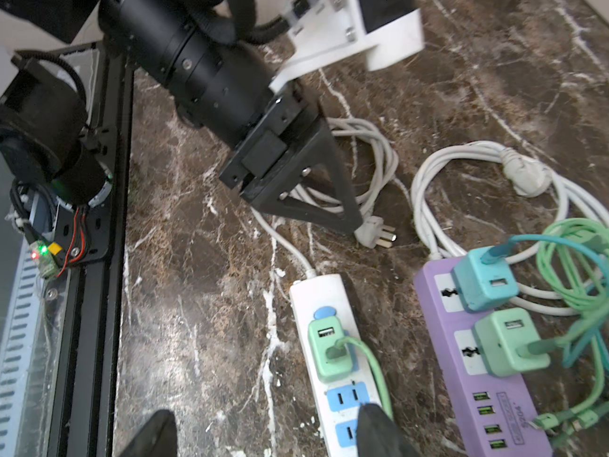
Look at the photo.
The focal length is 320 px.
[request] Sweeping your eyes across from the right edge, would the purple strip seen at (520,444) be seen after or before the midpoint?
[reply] before
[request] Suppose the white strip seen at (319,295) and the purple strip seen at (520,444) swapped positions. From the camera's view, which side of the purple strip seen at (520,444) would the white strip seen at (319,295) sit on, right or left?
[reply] right
